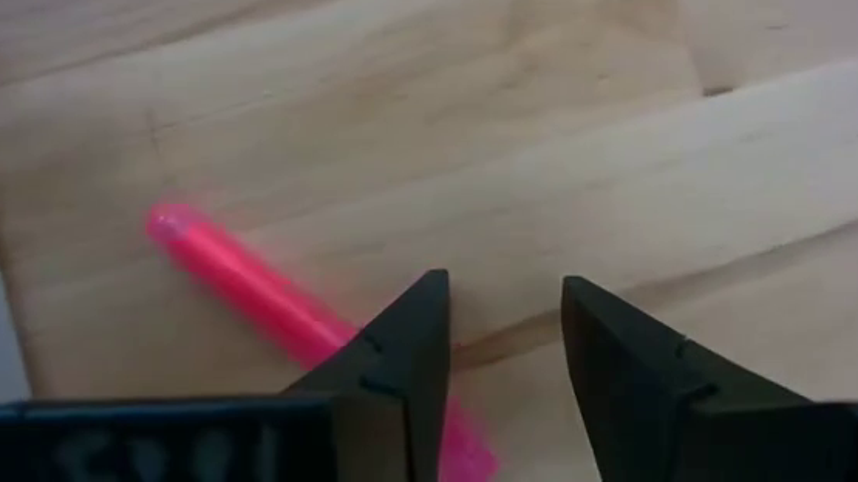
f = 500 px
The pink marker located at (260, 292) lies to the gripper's left.
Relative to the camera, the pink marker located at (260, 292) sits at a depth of ten centimetres.
